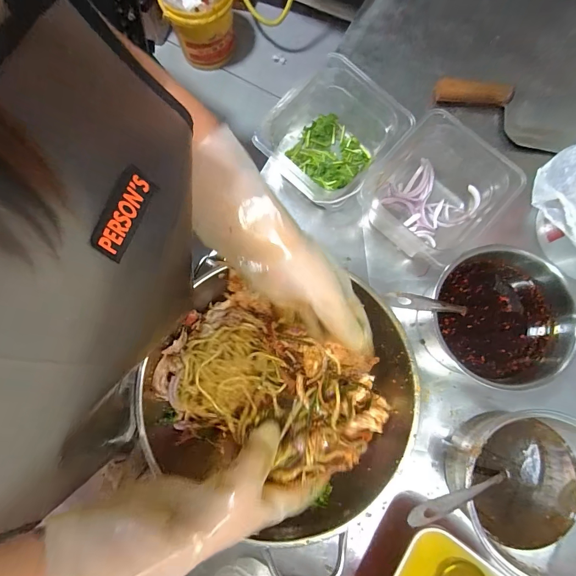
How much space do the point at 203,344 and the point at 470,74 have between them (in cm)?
65.3

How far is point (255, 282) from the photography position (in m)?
0.37

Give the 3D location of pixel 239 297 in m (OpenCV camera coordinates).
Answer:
(-0.064, 0.013, 0.460)

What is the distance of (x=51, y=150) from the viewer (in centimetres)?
19.3

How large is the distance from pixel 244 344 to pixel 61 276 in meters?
0.26

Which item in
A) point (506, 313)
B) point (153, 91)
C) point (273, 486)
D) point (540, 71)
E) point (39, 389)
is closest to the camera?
point (39, 389)

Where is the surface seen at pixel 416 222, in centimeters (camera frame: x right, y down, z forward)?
(20.1, -10.3, 54.2)

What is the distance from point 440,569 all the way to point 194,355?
407 mm

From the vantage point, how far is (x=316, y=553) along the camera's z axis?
0.46 meters

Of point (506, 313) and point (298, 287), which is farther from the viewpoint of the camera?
point (506, 313)

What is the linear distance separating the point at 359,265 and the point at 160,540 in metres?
0.41

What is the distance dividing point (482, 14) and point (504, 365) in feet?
2.11

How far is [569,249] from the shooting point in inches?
21.20

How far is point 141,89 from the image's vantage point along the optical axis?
233 mm

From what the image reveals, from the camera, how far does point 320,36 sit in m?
1.59

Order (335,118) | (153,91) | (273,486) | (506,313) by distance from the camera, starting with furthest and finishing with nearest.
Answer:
(335,118), (506,313), (273,486), (153,91)

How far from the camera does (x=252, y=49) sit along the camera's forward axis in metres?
1.57

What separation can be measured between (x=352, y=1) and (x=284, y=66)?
1.302 feet

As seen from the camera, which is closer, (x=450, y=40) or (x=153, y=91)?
(x=153, y=91)

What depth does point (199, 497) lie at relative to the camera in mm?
314

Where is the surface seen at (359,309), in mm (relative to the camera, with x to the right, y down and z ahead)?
(85, 26, 411)

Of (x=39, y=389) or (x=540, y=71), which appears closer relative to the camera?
(x=39, y=389)

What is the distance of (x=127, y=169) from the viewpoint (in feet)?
0.77
